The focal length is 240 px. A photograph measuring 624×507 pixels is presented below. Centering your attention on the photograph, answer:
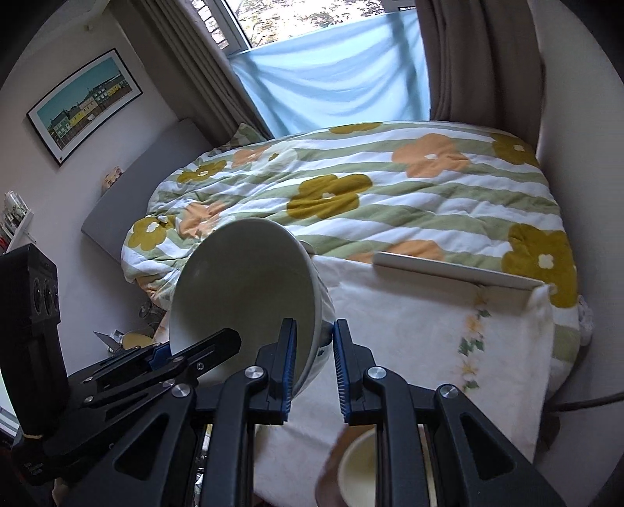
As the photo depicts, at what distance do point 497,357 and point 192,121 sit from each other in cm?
196.2

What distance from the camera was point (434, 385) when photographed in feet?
0.74

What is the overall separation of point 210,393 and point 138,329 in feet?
4.96

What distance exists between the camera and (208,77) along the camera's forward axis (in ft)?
3.60

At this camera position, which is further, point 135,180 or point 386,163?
point 135,180

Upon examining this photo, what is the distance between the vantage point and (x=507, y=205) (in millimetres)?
486

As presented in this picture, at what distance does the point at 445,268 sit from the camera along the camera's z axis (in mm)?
277

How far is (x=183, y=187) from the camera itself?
1071mm

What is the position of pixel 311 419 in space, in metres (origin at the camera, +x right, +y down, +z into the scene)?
(-0.002, 0.187, 0.250)

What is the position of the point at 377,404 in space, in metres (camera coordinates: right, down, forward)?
(0.020, 0.043, 0.064)

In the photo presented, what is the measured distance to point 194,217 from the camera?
963mm

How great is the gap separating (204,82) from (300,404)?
5.903 ft

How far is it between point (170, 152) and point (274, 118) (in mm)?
715

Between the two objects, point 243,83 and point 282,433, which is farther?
point 243,83

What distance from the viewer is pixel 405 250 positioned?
0.54 meters

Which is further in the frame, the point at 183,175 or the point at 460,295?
the point at 183,175

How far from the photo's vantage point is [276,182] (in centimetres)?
91.9

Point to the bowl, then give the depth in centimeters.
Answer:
(246,289), 16.3 centimeters
